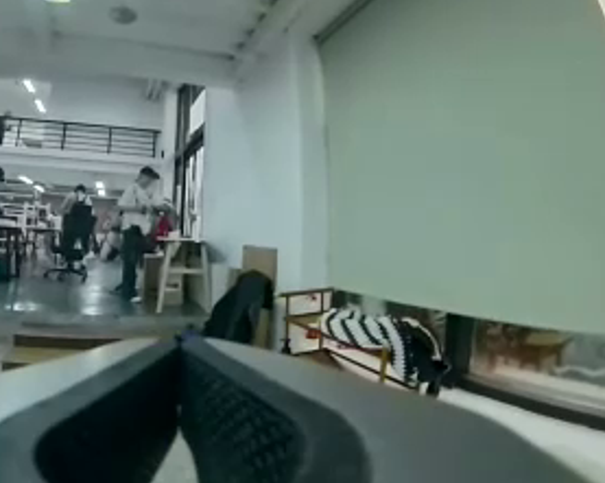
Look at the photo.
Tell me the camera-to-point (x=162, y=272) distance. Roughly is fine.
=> 3.0m
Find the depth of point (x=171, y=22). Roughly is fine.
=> 2.3m
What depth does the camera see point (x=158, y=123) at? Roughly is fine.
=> 4.3m
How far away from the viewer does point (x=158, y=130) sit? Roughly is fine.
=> 4.3m
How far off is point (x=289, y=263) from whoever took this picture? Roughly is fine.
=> 2.4m
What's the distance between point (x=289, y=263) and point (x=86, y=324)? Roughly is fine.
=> 1.8m
